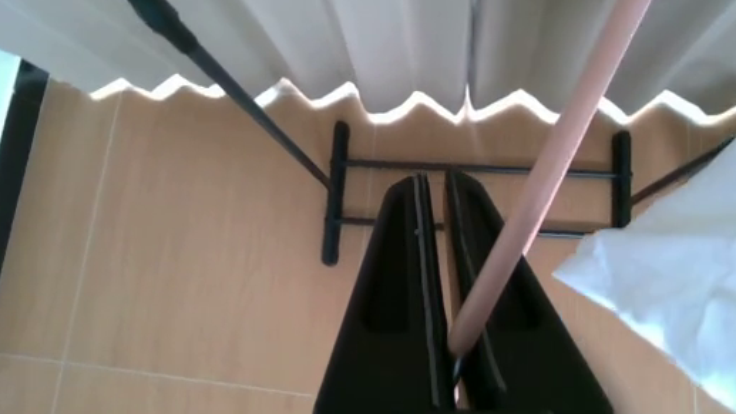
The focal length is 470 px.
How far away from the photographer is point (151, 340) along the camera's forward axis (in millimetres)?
1351

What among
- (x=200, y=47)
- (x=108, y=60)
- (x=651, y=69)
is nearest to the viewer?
(x=200, y=47)

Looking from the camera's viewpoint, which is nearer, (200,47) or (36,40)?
(200,47)

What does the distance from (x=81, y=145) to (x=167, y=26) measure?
48.86 inches

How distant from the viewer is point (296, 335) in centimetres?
128.0

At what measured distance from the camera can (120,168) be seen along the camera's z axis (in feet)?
4.937

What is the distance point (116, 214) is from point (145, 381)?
509mm

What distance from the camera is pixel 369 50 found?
103.2 cm

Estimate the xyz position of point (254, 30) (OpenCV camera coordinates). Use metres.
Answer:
(-0.256, -0.401, 1.078)

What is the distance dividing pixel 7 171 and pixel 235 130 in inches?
28.43

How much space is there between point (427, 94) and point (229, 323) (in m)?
0.841

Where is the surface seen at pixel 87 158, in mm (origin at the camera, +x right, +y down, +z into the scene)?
(-886, -154, 1536)

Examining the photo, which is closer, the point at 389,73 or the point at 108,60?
the point at 389,73

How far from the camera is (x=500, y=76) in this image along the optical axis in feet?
3.616

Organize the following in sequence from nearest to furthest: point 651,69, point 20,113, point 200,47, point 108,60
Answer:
point 200,47, point 651,69, point 108,60, point 20,113

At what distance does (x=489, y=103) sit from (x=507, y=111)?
86 millimetres

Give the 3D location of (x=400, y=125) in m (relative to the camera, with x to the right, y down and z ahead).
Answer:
(0.098, -0.236, 1.353)

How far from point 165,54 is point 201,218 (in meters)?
0.461

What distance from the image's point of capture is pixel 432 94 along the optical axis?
1.267m

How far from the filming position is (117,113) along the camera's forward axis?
1.558m

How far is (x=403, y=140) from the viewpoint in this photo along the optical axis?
1.342 metres

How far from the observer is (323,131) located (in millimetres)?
1393
